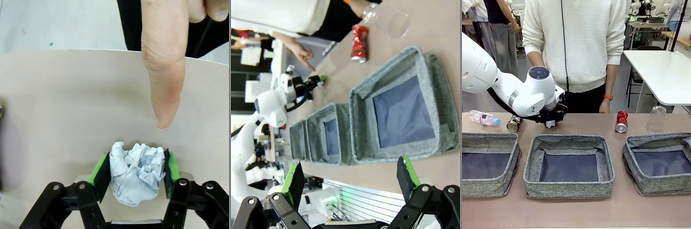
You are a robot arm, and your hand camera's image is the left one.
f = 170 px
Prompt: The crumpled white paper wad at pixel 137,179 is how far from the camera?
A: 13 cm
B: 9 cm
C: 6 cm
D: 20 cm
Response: A

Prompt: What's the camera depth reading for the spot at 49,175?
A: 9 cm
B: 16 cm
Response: B

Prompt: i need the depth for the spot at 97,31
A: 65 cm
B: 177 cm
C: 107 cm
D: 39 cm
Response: C

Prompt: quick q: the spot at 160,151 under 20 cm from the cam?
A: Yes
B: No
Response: A

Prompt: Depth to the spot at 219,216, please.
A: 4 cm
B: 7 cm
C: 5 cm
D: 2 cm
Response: B

